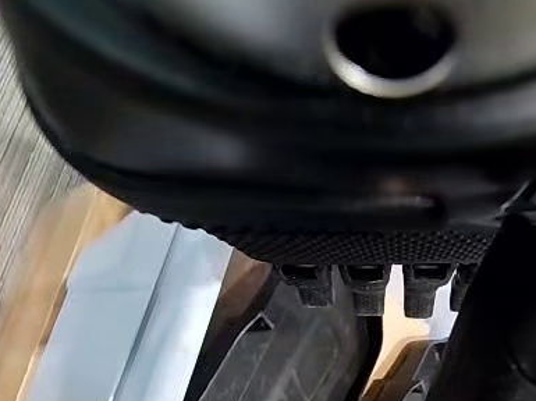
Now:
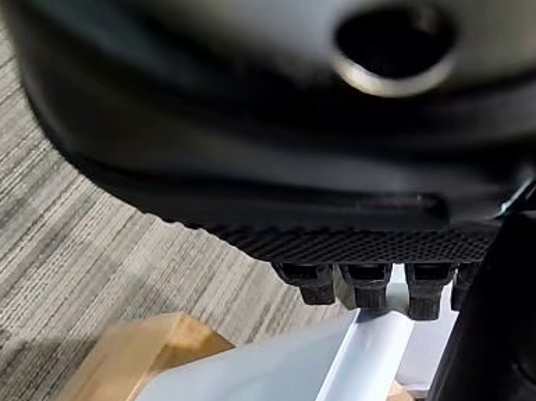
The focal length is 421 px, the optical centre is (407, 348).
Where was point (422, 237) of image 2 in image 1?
on the gripper
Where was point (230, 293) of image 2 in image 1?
hidden
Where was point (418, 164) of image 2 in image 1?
on the gripper
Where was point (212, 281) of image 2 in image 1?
hidden
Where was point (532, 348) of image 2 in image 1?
on the gripper
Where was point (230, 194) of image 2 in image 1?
on the gripper
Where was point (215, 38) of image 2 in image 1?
on the gripper
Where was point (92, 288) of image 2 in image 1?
[12, 172]
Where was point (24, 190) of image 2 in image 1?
out of view
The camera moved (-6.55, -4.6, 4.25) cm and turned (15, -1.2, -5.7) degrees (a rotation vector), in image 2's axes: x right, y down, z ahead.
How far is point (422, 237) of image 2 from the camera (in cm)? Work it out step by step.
Match in image 1: it moves with the camera, so can't triangulate
Estimated depth: about 7.5 cm
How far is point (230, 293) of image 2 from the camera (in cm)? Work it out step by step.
Match in image 1: hidden, so can't triangulate
Estimated depth: about 62.5 cm
